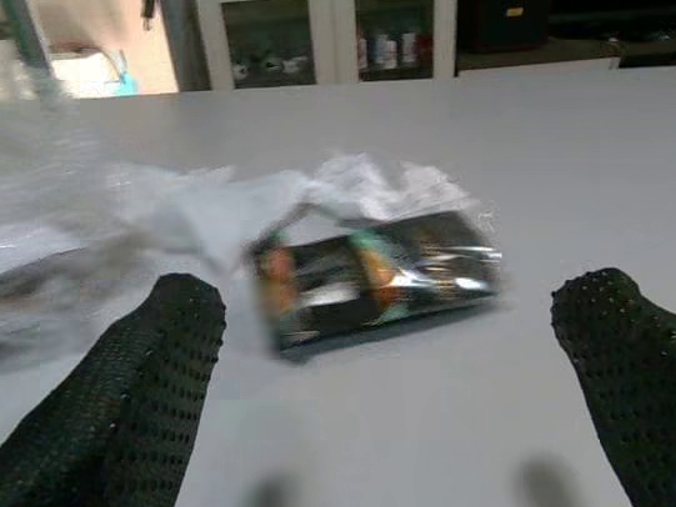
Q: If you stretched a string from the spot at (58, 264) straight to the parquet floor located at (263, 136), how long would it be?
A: I don't see any parquet floor in this image.
